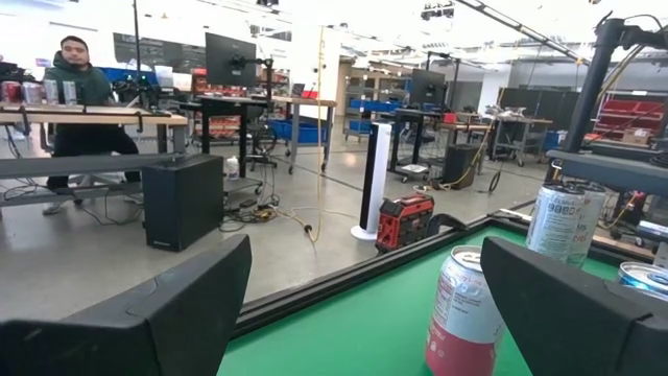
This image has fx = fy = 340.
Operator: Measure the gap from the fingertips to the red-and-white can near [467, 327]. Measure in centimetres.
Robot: about 22.3cm
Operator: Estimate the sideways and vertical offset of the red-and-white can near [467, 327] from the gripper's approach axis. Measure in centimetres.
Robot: 9.9cm right, then 15.0cm down
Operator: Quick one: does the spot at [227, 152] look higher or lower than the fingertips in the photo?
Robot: higher
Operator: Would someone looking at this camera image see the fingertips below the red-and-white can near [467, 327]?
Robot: no
